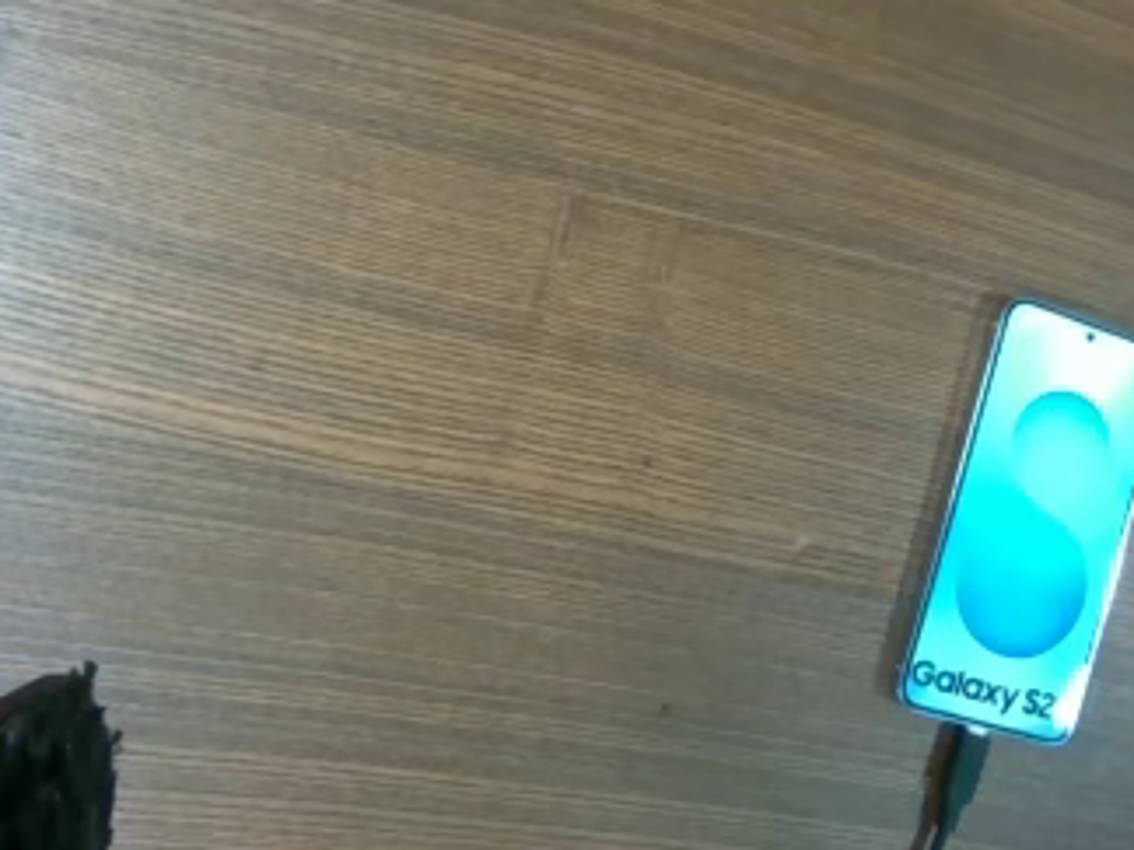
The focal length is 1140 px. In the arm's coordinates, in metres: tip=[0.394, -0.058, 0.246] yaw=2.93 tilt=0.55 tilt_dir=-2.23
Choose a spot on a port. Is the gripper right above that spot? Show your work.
Port: pixel (974, 732)
Spot straight below the gripper: (437, 485)
Offset right in the image ≈ 0.185 m
Offset up in the image ≈ -0.088 m
Image right, in the arm's axes = (cos(yaw), sin(yaw)) = (cos(2.93), sin(2.93)) = (-0.978, 0.210)
Image up, in the arm's axes = (-sin(yaw), cos(yaw)) = (-0.210, -0.978)
Move = offset right × image right + offset up × image up = 0.185 × (-0.978, 0.210) + (-0.088) × (-0.210, -0.978) = (-0.162, 0.125) m
New position = tip + move = (0.394, -0.058) + (-0.162, 0.125) = (0.232, 0.067) m
Distance to move = √((-0.162)² + 0.125²) = 0.205 m
Lined up (within 0.02 m)? 0.205 ≥ 0.02, so no
